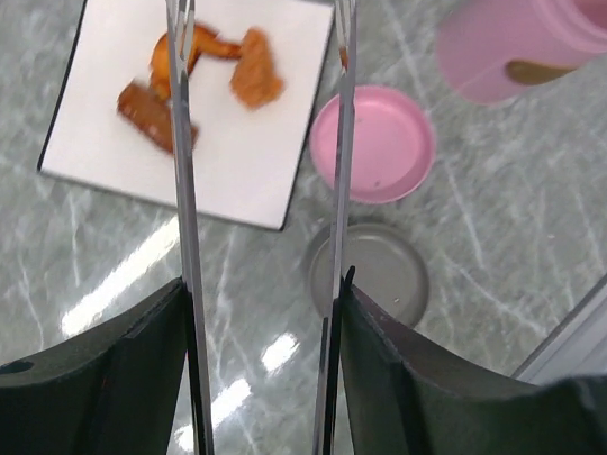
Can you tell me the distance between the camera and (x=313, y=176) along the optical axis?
1.389 ft

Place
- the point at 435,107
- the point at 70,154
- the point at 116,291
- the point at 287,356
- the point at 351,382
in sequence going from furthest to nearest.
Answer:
the point at 435,107
the point at 287,356
the point at 116,291
the point at 70,154
the point at 351,382

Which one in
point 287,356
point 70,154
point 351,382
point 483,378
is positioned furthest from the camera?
point 287,356

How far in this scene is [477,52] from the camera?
0.391m

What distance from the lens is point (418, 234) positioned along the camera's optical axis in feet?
1.449

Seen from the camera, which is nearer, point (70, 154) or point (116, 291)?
point (70, 154)

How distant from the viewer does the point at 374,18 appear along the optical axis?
0.437m

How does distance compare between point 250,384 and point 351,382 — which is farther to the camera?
point 250,384

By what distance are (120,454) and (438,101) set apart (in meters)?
0.437

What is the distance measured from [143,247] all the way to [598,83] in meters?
0.497

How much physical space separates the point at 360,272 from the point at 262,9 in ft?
0.851

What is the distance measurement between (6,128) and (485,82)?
43.3 centimetres

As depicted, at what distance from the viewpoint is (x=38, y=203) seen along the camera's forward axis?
0.378 metres

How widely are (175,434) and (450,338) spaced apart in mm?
282

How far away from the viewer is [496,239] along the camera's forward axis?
1.499 ft

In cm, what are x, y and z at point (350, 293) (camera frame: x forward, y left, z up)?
(12.9, -1.3, -1.9)

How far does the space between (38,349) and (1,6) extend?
0.306 meters

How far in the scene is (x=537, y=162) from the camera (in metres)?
0.467

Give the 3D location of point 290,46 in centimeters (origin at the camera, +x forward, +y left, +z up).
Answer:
(40.6, 1.2, 16.6)

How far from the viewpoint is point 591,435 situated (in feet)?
0.109

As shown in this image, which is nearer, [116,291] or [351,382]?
[351,382]

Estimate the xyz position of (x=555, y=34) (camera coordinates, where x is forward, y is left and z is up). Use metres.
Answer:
(0.319, -0.177, 0.136)

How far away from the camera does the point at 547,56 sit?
1.121 ft
